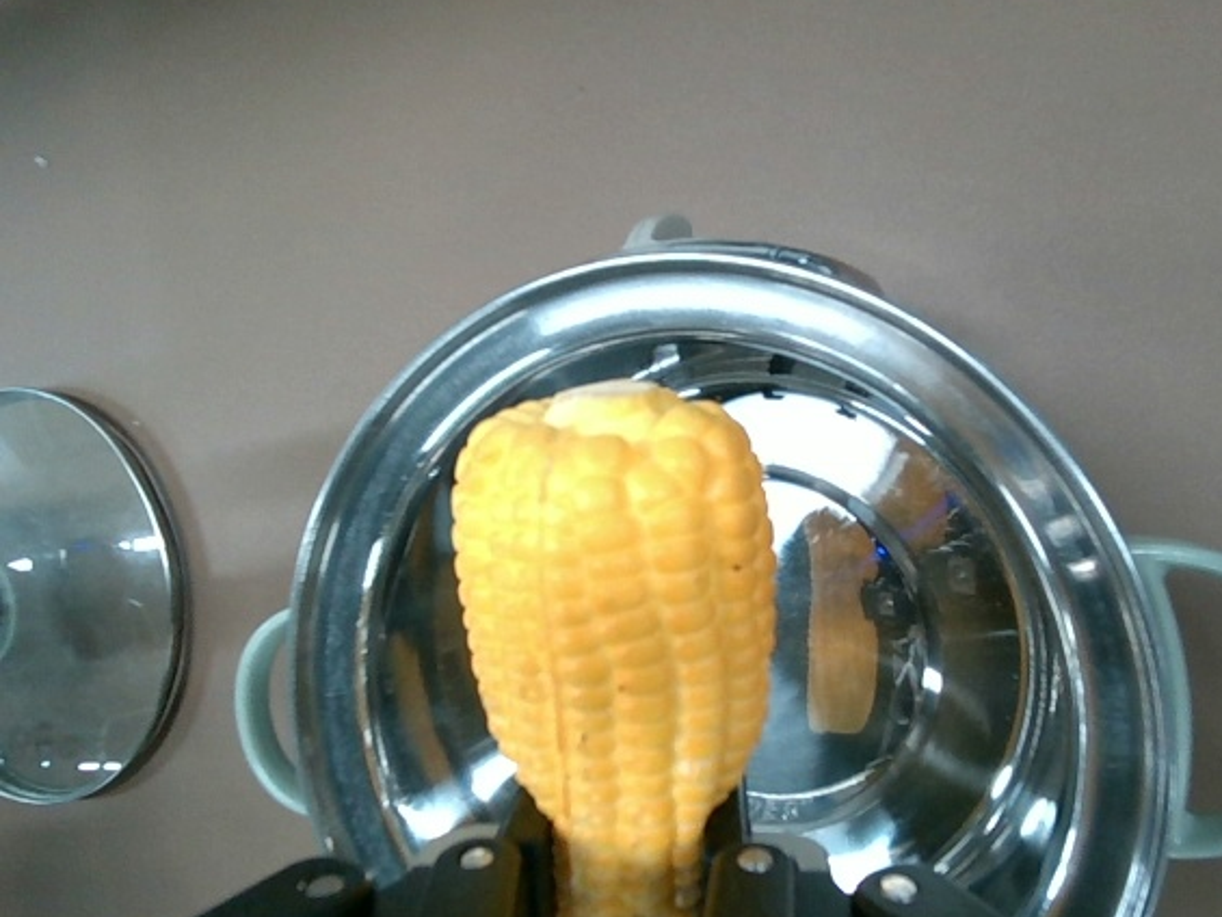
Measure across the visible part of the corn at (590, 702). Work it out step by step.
Actual size ≈ 4.3 cm
Endpoints: (488, 719), (768, 674)
Apparent size = sqrt((768 - 488)^2 + (719 - 674)^2) = 284 px
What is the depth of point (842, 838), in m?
0.288
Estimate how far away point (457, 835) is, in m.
0.124
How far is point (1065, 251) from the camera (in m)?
0.299
